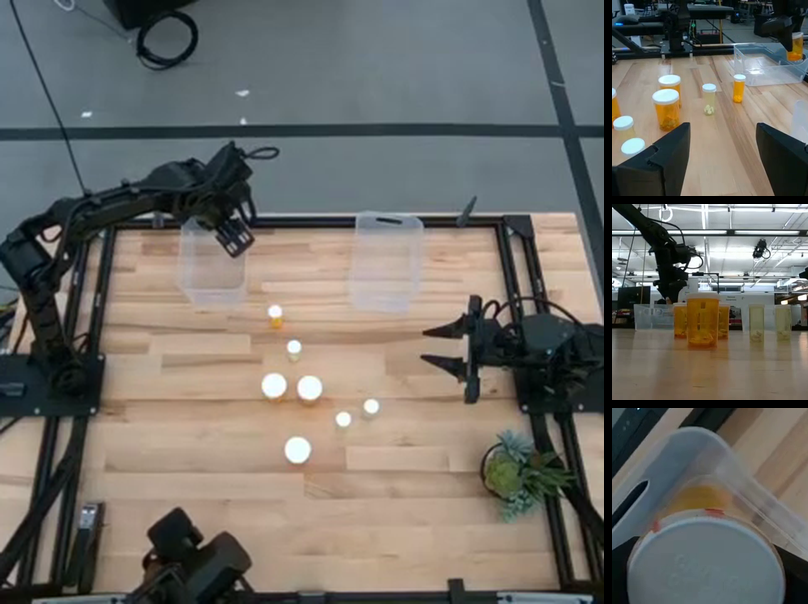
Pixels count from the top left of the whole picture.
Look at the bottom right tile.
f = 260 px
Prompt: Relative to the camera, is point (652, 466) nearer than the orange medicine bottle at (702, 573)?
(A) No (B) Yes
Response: A

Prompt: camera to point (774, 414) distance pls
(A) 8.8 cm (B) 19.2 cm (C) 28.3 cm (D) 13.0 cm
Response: B

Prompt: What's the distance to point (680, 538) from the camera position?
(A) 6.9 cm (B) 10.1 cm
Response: A

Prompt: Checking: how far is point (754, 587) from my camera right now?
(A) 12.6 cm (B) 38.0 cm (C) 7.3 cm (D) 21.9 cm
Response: C

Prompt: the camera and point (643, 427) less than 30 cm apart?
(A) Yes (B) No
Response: B

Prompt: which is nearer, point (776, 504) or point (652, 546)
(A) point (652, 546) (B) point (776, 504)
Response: A

